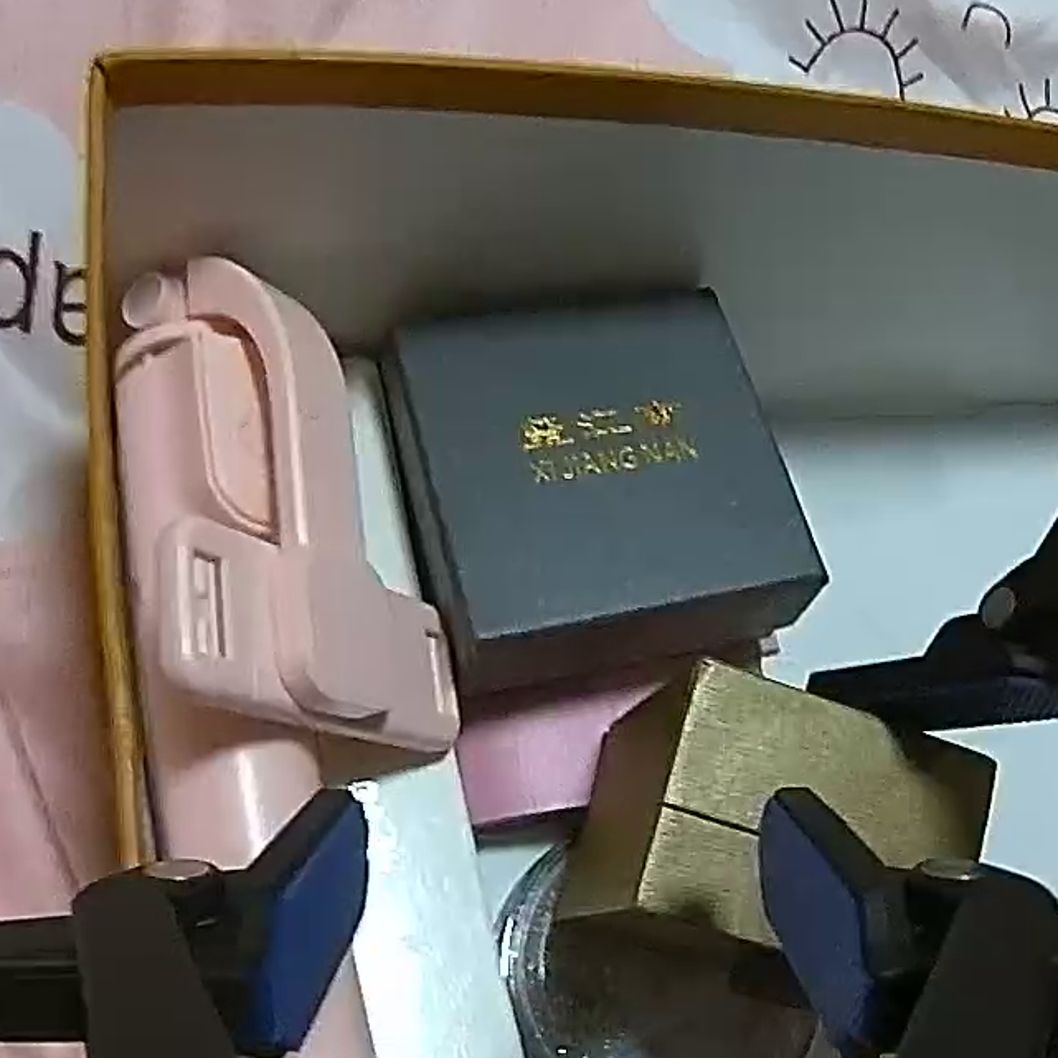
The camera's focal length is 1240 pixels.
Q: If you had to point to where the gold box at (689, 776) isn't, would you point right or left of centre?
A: left
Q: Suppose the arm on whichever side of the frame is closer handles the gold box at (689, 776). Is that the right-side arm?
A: yes
